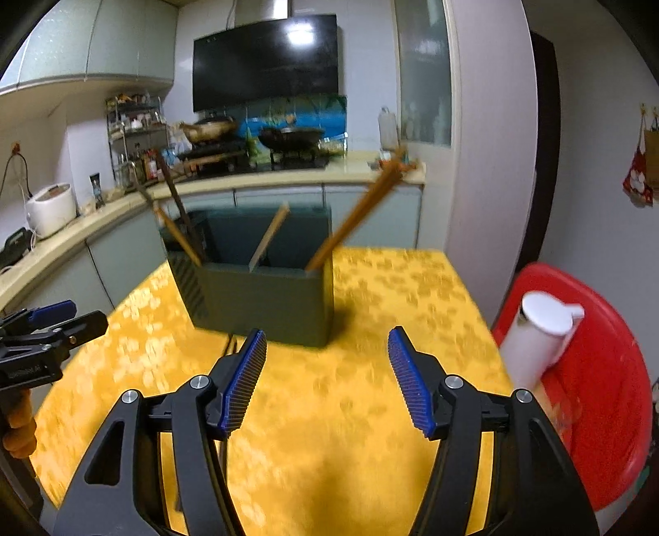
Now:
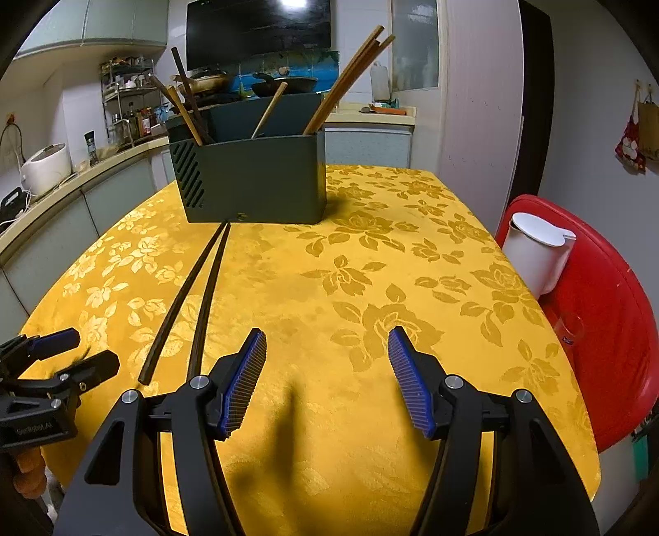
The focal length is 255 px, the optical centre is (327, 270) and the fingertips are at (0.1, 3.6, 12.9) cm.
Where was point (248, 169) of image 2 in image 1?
[251, 298]
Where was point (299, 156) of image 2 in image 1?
[304, 293]
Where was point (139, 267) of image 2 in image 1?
[150, 381]
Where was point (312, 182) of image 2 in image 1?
[318, 314]
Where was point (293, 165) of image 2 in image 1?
[299, 302]
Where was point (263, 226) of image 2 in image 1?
[271, 349]
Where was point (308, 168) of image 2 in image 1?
[314, 304]
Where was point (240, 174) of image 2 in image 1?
[243, 301]
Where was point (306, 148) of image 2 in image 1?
[312, 287]
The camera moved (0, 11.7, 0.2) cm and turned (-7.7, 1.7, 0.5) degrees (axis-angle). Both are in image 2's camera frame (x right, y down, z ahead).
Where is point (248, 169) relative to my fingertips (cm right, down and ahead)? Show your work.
In image 1: (251, 298)
Lens distortion: too large to triangulate
Depth by eye: about 27.9 cm
Right of the camera: about -9.4 cm
Down from the camera: about -12.1 cm
Offset = (right, down, depth) - fingertips = (-9.4, -12.1, 27.9) - (0.1, 3.6, 12.9) = (-9.5, -15.7, 15.0) cm
Between the fingers? no
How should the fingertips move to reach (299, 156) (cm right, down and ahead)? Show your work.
In image 1: (304, 293)
Lens distortion: too large to triangulate
Depth by eye: about 26.3 cm
Right of the camera: about -3.1 cm
Down from the camera: about -12.7 cm
Offset = (right, down, depth) - fingertips = (-3.1, -12.7, 26.3) - (0.1, 3.6, 12.9) = (-3.2, -16.3, 13.4) cm
Between the fingers? no
